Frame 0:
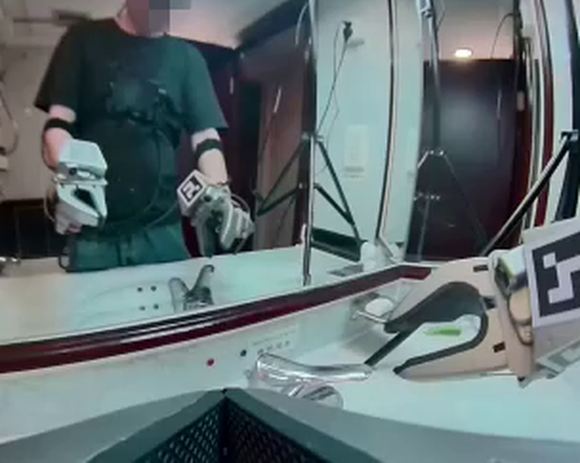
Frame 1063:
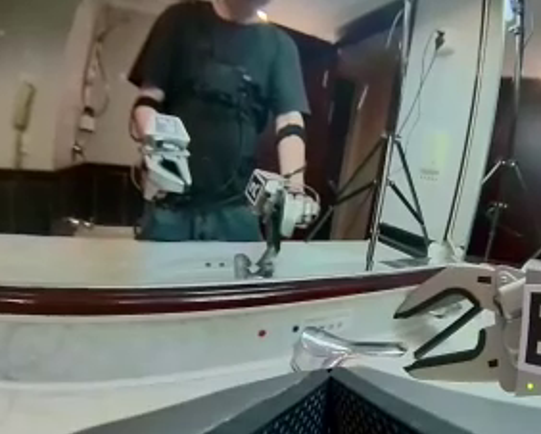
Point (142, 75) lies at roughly 80.5 centimeters from the camera.
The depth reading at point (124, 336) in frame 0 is 26.9 centimeters.
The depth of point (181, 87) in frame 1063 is 82.0 centimeters.
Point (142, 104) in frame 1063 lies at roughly 78.7 centimeters from the camera.
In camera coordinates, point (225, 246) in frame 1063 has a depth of 93.6 centimeters.
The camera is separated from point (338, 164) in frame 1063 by 185.5 centimeters.
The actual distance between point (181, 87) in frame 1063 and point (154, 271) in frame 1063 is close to 52.4 centimeters.
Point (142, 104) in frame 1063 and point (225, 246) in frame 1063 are 48.9 centimeters apart.
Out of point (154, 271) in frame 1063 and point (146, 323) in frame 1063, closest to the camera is point (146, 323) in frame 1063.
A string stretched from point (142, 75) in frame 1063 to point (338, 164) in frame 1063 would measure 134.0 centimeters.
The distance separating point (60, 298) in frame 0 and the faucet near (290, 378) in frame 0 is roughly 60.2 centimeters.
